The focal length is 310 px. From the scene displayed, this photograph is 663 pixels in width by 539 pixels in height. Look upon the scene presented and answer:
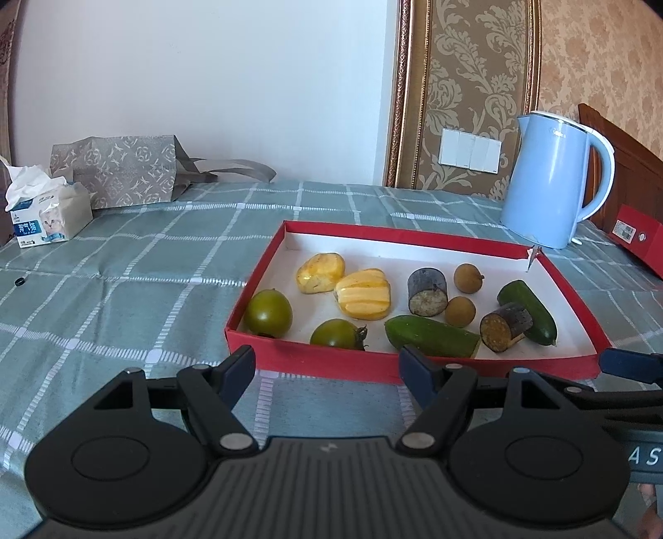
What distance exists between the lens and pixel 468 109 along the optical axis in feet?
2.00

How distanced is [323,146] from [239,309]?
24.70 inches

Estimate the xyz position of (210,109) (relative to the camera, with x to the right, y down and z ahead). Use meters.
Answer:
(-0.294, -0.419, 0.660)

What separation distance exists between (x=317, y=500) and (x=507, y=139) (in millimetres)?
856

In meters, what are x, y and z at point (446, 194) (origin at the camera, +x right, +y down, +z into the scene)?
(0.256, -0.176, 0.618)

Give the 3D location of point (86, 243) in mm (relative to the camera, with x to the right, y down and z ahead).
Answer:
(-349, -47, 347)

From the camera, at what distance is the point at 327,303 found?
10.65 inches

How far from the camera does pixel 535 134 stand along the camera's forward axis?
40.3cm

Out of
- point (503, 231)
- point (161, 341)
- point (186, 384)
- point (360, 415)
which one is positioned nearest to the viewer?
point (186, 384)

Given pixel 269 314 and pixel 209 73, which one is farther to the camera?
pixel 209 73

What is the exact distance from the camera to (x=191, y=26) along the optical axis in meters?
0.53

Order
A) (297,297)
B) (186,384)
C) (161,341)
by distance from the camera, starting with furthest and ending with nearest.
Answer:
(297,297), (161,341), (186,384)

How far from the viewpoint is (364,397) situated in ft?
0.62

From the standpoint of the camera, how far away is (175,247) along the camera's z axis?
347 mm

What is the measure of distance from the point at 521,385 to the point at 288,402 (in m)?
0.14

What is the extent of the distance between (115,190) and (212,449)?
542mm

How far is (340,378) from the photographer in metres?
0.20

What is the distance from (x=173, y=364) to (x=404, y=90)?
2.187 feet

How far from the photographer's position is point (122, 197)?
1.438 ft

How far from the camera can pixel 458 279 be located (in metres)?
0.29

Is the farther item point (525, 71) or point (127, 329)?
point (525, 71)

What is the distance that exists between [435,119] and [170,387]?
2.411ft

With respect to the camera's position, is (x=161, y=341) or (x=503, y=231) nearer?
(x=161, y=341)
